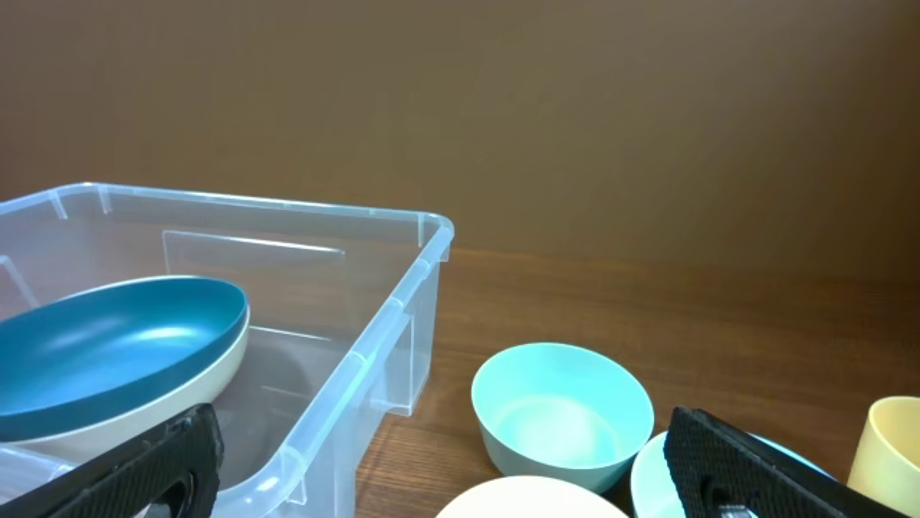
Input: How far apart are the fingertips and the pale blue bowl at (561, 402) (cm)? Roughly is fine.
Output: 29 cm
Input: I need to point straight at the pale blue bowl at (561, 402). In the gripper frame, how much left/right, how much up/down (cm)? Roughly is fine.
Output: 8 cm right; 18 cm down
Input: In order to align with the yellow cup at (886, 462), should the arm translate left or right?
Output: Right
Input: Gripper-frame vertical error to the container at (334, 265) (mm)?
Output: 104 mm down
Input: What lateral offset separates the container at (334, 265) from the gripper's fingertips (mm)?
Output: 108 mm left
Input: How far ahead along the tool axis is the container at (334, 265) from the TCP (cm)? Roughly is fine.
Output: 29 cm
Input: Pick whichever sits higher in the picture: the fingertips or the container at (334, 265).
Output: The container at (334, 265)
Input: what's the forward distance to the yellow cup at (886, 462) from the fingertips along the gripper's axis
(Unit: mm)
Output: 100 mm
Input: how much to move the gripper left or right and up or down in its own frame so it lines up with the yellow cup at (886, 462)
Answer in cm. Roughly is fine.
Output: 22 cm right; 12 cm down
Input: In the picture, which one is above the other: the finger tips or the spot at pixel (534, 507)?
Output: The finger tips
